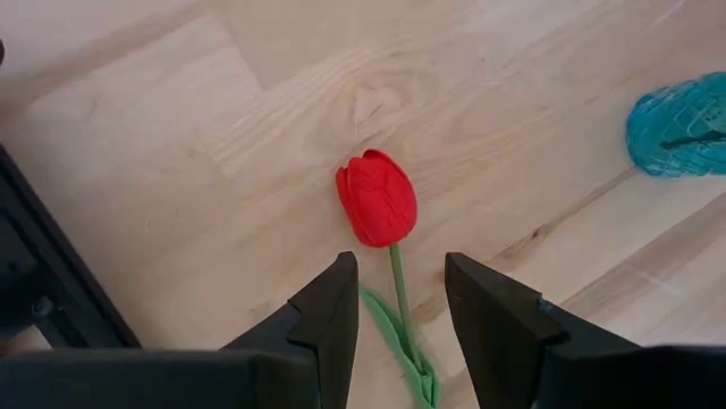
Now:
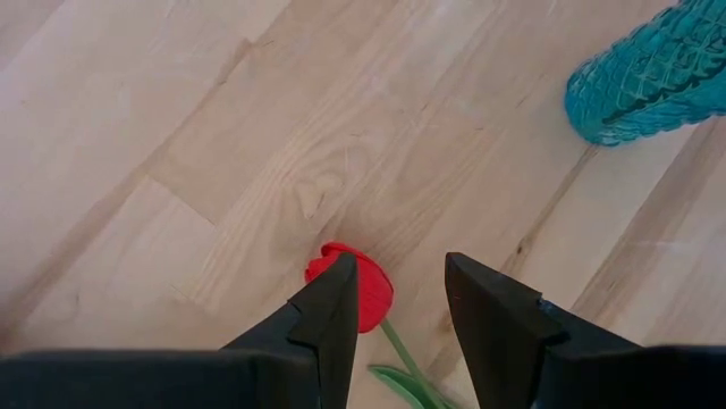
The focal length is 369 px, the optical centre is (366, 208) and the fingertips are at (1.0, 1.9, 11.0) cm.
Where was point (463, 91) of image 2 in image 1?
[546, 65]
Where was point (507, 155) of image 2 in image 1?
[559, 143]
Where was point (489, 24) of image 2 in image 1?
[602, 10]
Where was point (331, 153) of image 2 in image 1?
[403, 70]
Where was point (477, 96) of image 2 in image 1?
[555, 76]
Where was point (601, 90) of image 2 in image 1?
[671, 114]
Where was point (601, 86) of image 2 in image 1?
[673, 111]
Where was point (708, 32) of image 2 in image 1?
out of view
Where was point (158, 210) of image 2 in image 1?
[211, 51]
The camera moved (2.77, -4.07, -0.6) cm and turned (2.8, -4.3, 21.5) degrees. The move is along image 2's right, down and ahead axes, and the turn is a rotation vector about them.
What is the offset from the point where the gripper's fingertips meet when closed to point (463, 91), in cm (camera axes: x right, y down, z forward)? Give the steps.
Match in image 1: (546, 65)
Lens distortion: small
Corrected for the turn = (546, 65) rotated by (-2.8, 4.3, -21.5) degrees = (513, 19)
Parallax in y = 19 − 91 = -72 px
Pixels from centre = 19 − 208 = -189 px
Depth = (focal length × move down − pixels from centre × move ahead) ÷ parallax = (369 × (-4.07) − (-189) × (-0.6)) ÷ (-72) = (-1501.83 − 113.4) ÷ (-72) = -1615.23 ÷ (-72) = 22.4 cm
Right of the camera = (x − centre x) × depth ÷ focal length = (463 − 366) × 22.4 ÷ 369 = 5.9 cm
Down from the camera = (y − centre y) × depth ÷ focal length = (91 − 208) × 22.4 ÷ 369 = -7.1 cm
Offset = (right, down, depth) − fingertips = (5.9, -7.1, 22.4) − (1.0, 1.9, 11.0) = (4.9, -9.0, 11.4) cm
Between the fingers? no
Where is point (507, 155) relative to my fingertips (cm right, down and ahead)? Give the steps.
Match in image 1: (559, 143)
Lens distortion: small
Corrected for the turn = (559, 143) rotated by (-2.8, 4.3, -21.5) degrees = (557, 86)
Parallax in y = 86 − 155 = -69 px
Pixels from centre = 86 − 208 = -122 px
Depth = (focal length × move down − pixels from centre × move ahead) ÷ parallax = (369 × (-4.07) − (-122) × (-0.6)) ÷ (-69) = (-1501.83 − 73.2) ÷ (-69) = -1575.03 ÷ (-69) = 22.8 cm
Right of the camera = (x − centre x) × depth ÷ focal length = (507 − 366) × 22.8 ÷ 369 = 8.7 cm
Down from the camera = (y − centre y) × depth ÷ focal length = (155 − 208) × 22.8 ÷ 369 = -3.3 cm
Offset = (right, down, depth) − fingertips = (8.7, -3.3, 22.8) − (1.0, 1.9, 11.0) = (7.7, -5.2, 11.8) cm
Between the fingers? no
